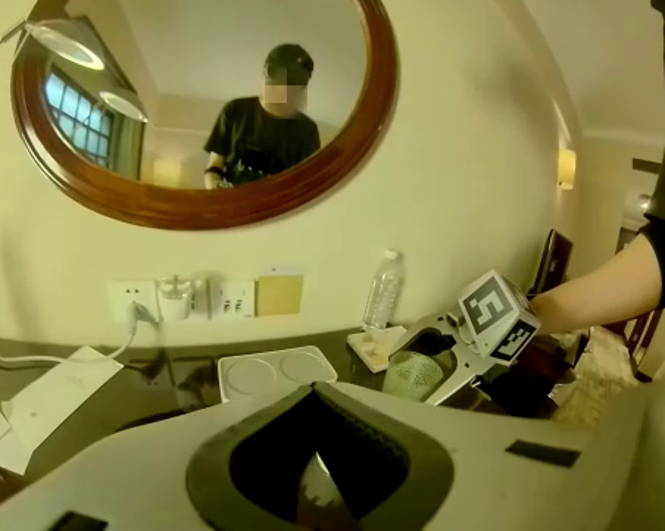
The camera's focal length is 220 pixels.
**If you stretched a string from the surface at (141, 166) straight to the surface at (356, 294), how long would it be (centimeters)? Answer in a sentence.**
The actual distance between the surface at (141, 166) and the surface at (356, 294) is close to 53.2 centimeters.

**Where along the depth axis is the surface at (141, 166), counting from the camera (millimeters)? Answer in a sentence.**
The z-distance from the camera to the surface at (141, 166) is 270 millimeters.

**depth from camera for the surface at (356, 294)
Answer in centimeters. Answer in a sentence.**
The range from the camera to the surface at (356, 294) is 57.2 centimeters.

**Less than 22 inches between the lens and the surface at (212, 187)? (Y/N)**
Y

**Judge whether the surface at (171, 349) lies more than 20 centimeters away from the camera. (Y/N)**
Y

